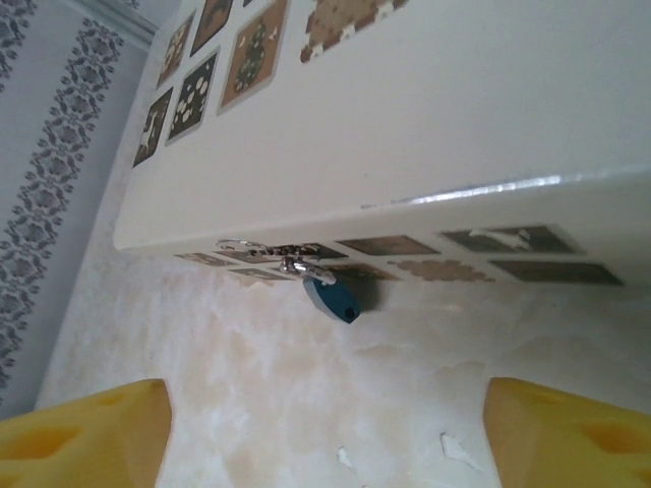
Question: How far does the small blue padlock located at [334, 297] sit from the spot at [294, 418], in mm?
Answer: ~71mm

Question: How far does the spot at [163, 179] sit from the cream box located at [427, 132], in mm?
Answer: ~136mm

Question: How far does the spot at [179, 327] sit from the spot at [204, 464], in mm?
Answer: ~110mm

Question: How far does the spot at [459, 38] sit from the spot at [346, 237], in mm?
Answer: ~50mm

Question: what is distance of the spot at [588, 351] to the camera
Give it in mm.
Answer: ~116mm

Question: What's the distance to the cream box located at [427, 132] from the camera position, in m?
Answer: ~0.074m

